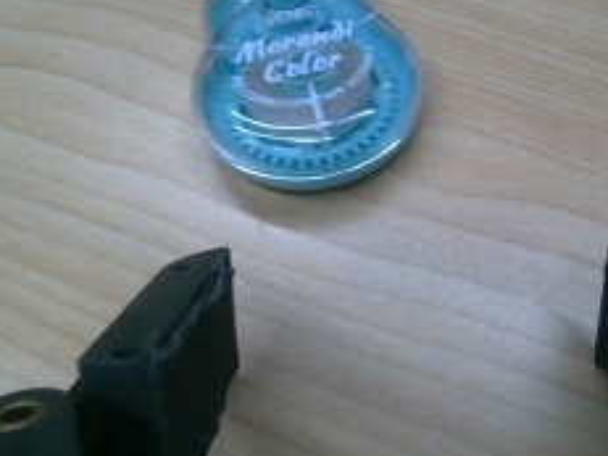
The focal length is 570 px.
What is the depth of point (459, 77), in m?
0.143
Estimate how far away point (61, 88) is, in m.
0.146
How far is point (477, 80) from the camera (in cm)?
14.2
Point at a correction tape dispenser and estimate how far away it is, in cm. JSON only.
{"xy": [309, 83], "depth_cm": 12.0}
